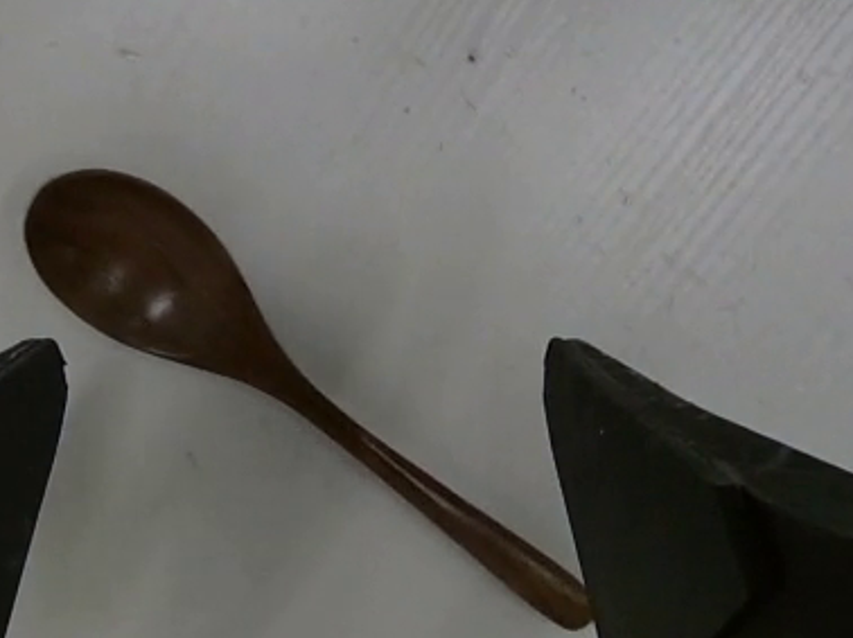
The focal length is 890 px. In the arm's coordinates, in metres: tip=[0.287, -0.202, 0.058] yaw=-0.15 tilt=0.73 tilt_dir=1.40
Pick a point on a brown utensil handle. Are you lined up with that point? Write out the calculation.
Brown utensil handle: at (542, 582)
Spot straight below the gripper: (301, 300)
Gap right in the picture ≈ 0.057 m
Gap up in the picture ≈ -0.069 m
Picture right, in the arm's axes = (cos(yaw), sin(yaw)) = (cos(-0.15), sin(-0.15)) = (0.989, -0.149)
Picture up, in the arm's axes = (-sin(yaw), cos(yaw)) = (0.149, 0.989)
Move = gap right × picture right + gap up × picture up = 0.057 × (0.989, -0.149) + (-0.069) × (0.149, 0.989) = (0.046, -0.077) m
New position = tip + move = (0.287, -0.202) + (0.046, -0.077) = (0.333, -0.279) m
Length of the move = √(0.046² + (-0.077)²) = 0.090 m
Lined up (within 0.02 m)? 0.090 ≥ 0.02, so no
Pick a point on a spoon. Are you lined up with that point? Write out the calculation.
Spoon: at (122, 251)
Spot straight below the gripper: (301, 300)
Gap right in the picture ≈ -0.036 m
Gap up in the picture ≈ 0.014 m
Picture right, in the arm's axes = (cos(yaw), sin(yaw)) = (cos(-0.15), sin(-0.15)) = (0.989, -0.149)
Picture up, in the arm's axes = (-sin(yaw), cos(yaw)) = (0.149, 0.989)
Move = gap right × picture right + gap up × picture up = -0.036 × (0.989, -0.149) + 0.014 × (0.149, 0.989) = (-0.034, 0.019) m
New position = tip + move = (0.287, -0.202) + (-0.034, 0.019) = (0.253, -0.183) m
Length of the move = √((-0.034)² + 0.019²) = 0.039 m
Lined up (within 0.02 m)? 0.039 ≥ 0.02, so no
